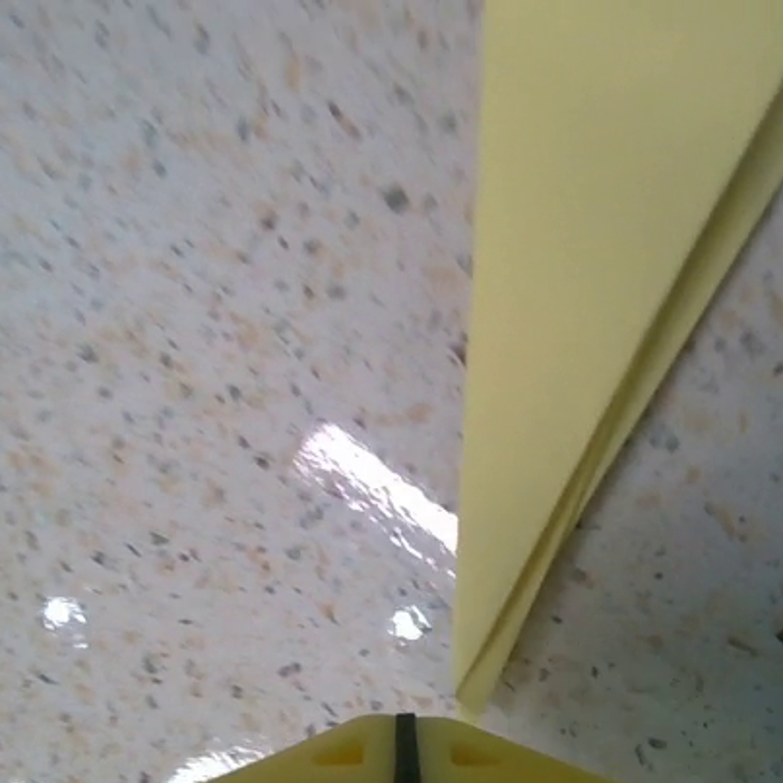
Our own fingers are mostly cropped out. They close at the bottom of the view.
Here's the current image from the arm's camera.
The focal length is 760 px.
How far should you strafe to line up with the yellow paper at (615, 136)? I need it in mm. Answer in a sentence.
Laterally, the yellow paper at (615, 136) lies away from the gripper tips by 25 millimetres right.
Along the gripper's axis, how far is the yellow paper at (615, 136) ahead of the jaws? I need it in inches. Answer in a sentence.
The approach-axis offset between the TCP and the yellow paper at (615, 136) is 1.2 inches.
